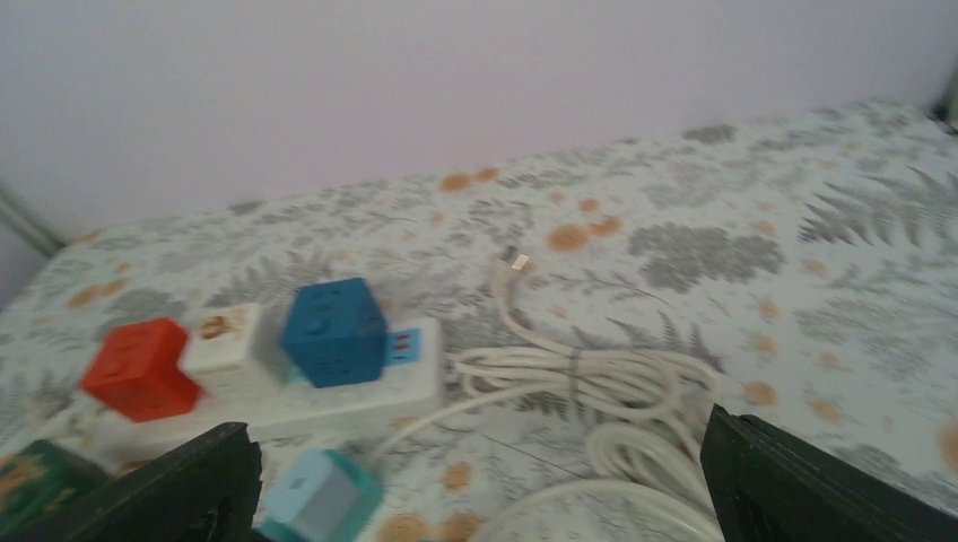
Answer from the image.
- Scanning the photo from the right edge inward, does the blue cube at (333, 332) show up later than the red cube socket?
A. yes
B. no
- B. no
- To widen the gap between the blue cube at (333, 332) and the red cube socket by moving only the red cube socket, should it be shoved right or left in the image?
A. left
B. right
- A. left
